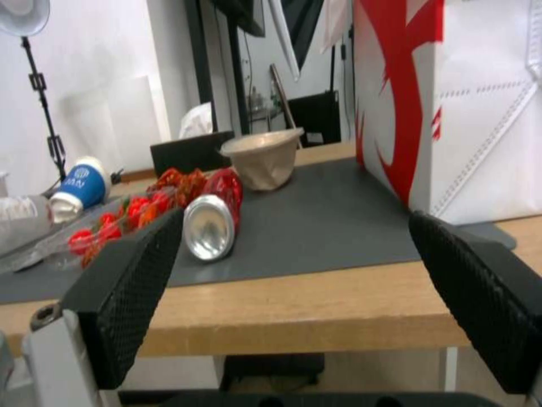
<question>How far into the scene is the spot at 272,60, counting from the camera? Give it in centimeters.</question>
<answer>274.5 cm</answer>
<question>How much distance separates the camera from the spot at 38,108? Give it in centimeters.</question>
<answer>94.2 cm</answer>
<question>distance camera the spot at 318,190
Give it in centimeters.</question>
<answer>45.8 cm</answer>
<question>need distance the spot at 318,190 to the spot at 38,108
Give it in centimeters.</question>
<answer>103.5 cm</answer>
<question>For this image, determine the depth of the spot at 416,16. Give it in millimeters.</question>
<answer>255 mm</answer>
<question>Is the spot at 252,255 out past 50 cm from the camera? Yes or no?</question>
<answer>no</answer>
